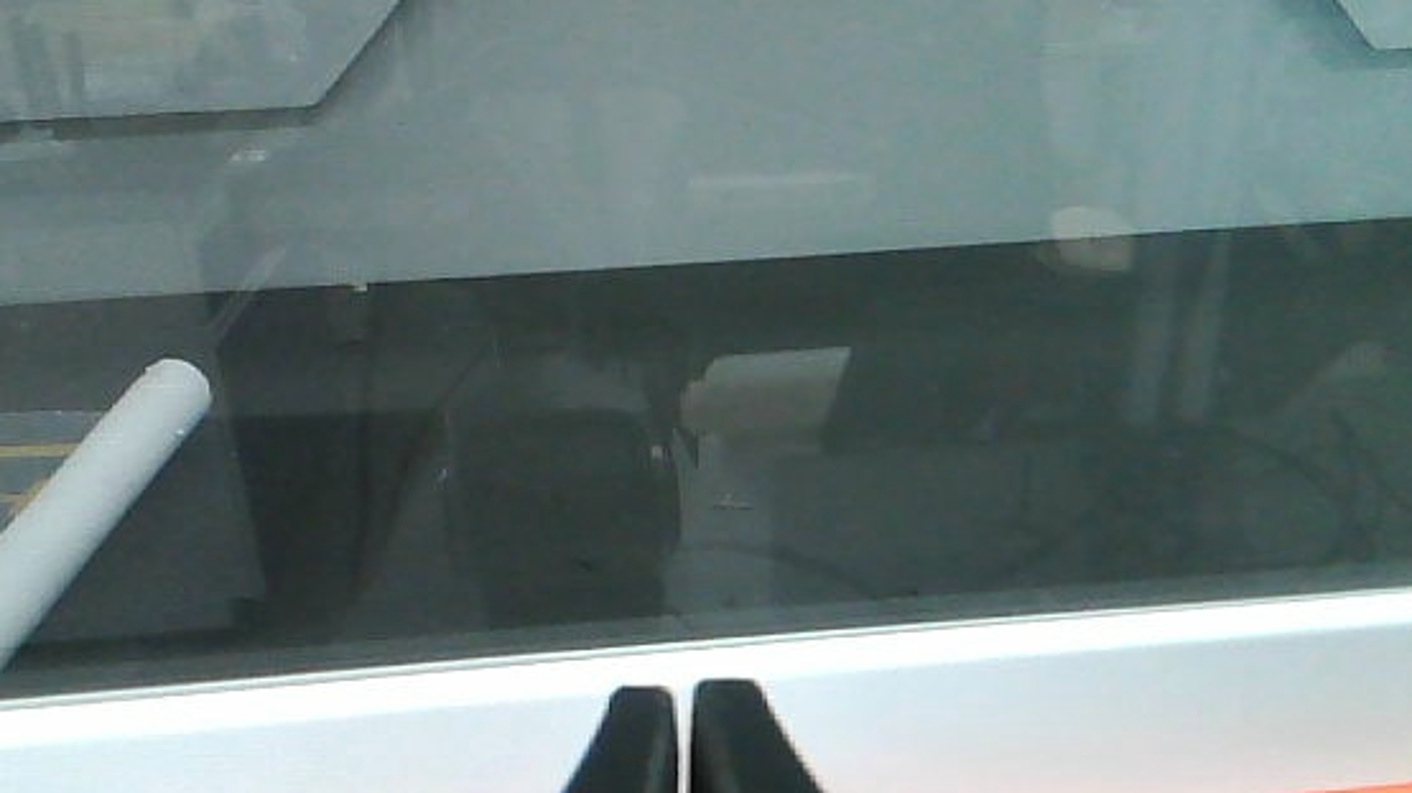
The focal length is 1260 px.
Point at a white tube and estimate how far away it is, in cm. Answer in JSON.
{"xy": [77, 523], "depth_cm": 53.5}
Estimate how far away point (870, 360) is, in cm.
74.9
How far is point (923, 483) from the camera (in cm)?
60.4
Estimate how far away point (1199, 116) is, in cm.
92.1
